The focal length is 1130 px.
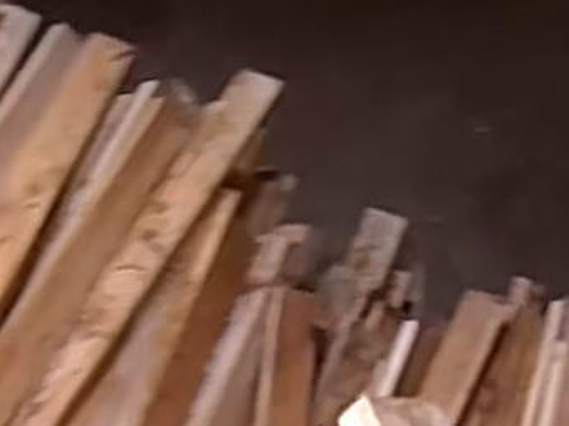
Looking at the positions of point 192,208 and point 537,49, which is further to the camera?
point 537,49

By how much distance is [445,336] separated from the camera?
53.26 inches

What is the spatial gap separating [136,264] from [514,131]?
1225 mm

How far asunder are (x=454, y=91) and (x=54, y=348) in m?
1.341

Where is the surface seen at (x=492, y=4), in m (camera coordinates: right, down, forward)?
(0.422, -0.423, 2.290)

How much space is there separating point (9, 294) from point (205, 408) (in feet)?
0.778

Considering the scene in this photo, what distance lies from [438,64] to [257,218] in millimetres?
1076

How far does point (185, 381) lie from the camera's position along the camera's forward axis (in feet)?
3.970

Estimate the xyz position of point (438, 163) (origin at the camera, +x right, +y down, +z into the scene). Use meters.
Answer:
(0.324, -0.104, 2.357)

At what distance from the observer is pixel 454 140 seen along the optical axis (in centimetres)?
233.3

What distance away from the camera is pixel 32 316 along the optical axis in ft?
3.916

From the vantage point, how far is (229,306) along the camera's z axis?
1255 millimetres

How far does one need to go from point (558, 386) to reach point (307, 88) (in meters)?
1.289

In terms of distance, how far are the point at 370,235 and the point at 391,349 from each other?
0.182 m

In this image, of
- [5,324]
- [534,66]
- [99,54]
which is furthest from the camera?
[534,66]

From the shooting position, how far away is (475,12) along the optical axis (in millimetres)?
2300

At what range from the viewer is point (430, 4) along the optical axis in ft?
7.686

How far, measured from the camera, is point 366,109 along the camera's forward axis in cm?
242.3

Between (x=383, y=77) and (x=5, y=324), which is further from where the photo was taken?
(x=383, y=77)

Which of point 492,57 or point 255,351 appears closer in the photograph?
point 255,351

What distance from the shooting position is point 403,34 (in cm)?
237.3

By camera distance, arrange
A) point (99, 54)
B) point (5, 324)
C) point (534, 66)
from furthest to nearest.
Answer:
point (534, 66), point (99, 54), point (5, 324)

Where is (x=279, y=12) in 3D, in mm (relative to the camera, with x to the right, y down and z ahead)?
(-10, -431, 2456)
